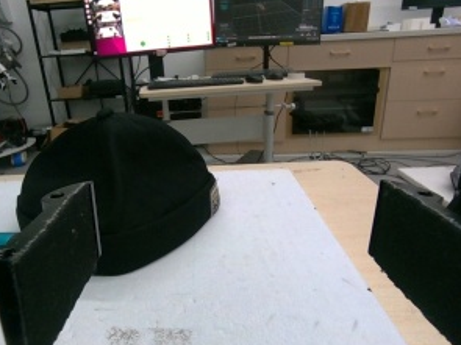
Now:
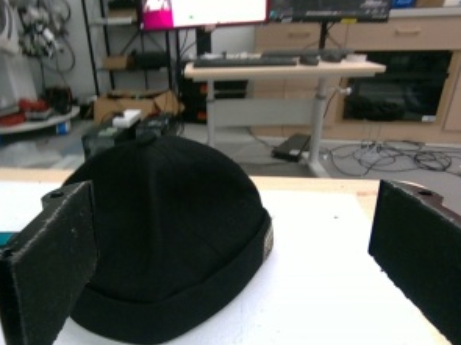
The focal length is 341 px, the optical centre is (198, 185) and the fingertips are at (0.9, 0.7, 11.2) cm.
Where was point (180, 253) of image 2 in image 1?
[138, 200]
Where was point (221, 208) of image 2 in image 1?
[172, 170]
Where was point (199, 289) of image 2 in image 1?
[155, 225]
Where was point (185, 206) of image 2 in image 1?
[141, 166]
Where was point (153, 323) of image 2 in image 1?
[119, 253]
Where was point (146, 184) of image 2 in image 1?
[106, 145]
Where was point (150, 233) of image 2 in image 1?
[112, 182]
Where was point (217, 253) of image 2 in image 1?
[170, 200]
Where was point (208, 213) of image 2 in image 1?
[161, 172]
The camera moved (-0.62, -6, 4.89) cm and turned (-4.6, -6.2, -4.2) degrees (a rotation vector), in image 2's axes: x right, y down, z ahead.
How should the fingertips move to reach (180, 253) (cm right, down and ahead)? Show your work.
In image 1: (138, 200)
Lens distortion: small
Corrected for the turn = (138, 200) rotated by (4.6, 6.2, 4.2) degrees = (176, 170)
Disparity in y = 170 - 253 = -83 px
Pixels from centre = 170 - 185 = -15 px
Depth = (focal length * move down - pixels from centre * move ahead) / disparity = (341 * (-6) - (-15) * 4.89) / (-83) = (-2046 - (-73.35)) / (-83) = -1972.65 / (-83) = 23.8 cm
Right of the camera = (x - centre x) * depth / focal length = (180 - 198) * 23.8 / 341 = -1.3 cm
Down from the camera = (y - centre y) * depth / focal length = (253 - 185) * 23.8 / 341 = 4.7 cm
Offset = (right, down, depth) - fingertips = (-1.3, 4.7, 23.8) - (0.9, 0.7, 11.2) = (-2.2, 4.0, 12.6) cm
If I closed now, would that point be between the fingertips? no
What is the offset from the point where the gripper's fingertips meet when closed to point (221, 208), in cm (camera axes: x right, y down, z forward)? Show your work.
In image 1: (172, 170)
Lens distortion: small
Corrected for the turn = (172, 170) rotated by (4.6, 6.2, 4.2) degrees = (211, 142)
Disparity in y = 142 - 208 = -66 px
Pixels from centre = 142 - 185 = -43 px
Depth = (focal length * move down - pixels from centre * move ahead) / disparity = (341 * (-6) - (-43) * 4.89) / (-66) = (-2046 - (-210.27)) / (-66) = -1835.73 / (-66) = 27.8 cm
Right of the camera = (x - centre x) * depth / focal length = (221 - 198) * 27.8 / 341 = 1.9 cm
Down from the camera = (y - centre y) * depth / focal length = (208 - 185) * 27.8 / 341 = 1.9 cm
Offset = (right, down, depth) - fingertips = (1.9, 1.9, 27.8) - (0.9, 0.7, 11.2) = (1.0, 1.2, 16.6) cm
If I closed now, would that point be between the fingertips? no
